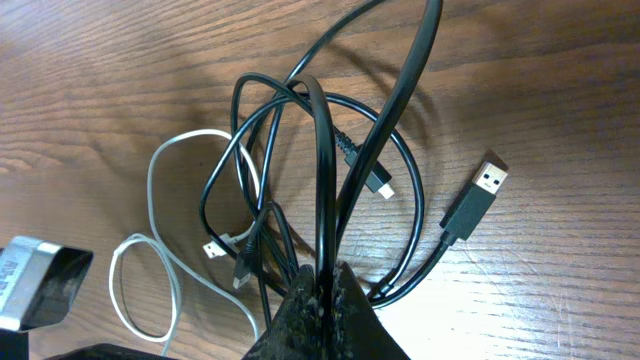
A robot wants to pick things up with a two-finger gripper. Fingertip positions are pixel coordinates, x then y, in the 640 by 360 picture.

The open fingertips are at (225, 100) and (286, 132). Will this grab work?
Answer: Yes

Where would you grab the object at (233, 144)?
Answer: [[219, 132], [266, 153]]

